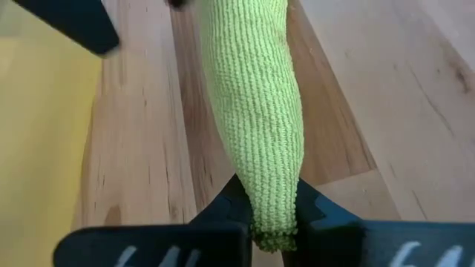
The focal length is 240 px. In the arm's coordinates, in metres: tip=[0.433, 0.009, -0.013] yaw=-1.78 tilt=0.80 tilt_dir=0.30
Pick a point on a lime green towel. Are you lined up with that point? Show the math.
Lime green towel: at (256, 111)
Spot straight below the gripper: (264, 175)
Offset right in the picture ≈ 0.013 m (as if seen from straight overhead; perspective puts the point's pixel left of the landing spot)
Offset up in the picture ≈ 0.014 m
Picture right, in the arm's axes = (cos(yaw), sin(yaw)) = (cos(-1.78), sin(-1.78)) = (-0.208, -0.978)
Picture up, in the arm's axes = (-sin(yaw), cos(yaw)) = (0.978, -0.208)
Move = offset right × picture right + offset up × picture up = 0.013 × (-0.208, -0.978) + 0.014 × (0.978, -0.208) = (0.011, -0.016) m
Goal = tip + move = (0.433, 0.009) + (0.011, -0.016) = (0.444, -0.007) m
Length of the move = √(0.011² + (-0.016)²) = 0.019 m
Lined up (within 0.02 m)? 0.019 < 0.02, so yes
